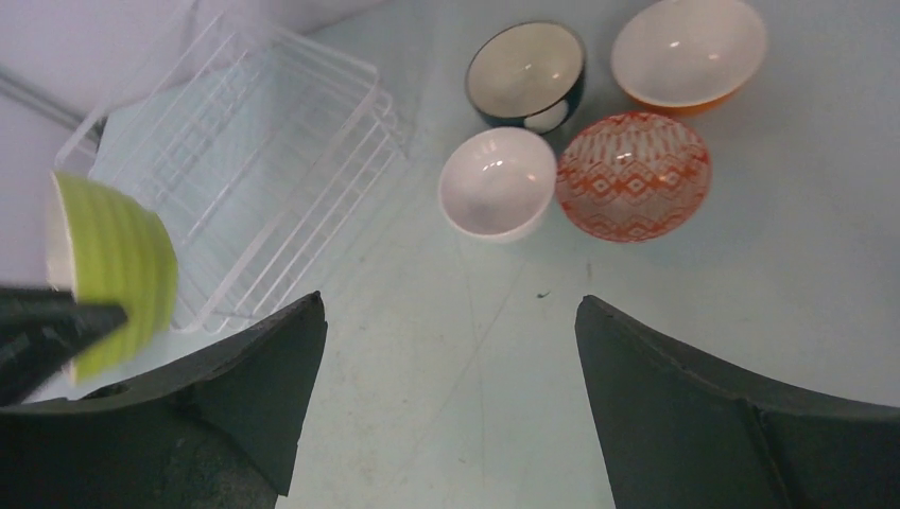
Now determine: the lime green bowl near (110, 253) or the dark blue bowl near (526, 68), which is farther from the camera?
The dark blue bowl.
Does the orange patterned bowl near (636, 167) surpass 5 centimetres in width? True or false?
True.
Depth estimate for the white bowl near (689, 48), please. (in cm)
About 41.0 centimetres.
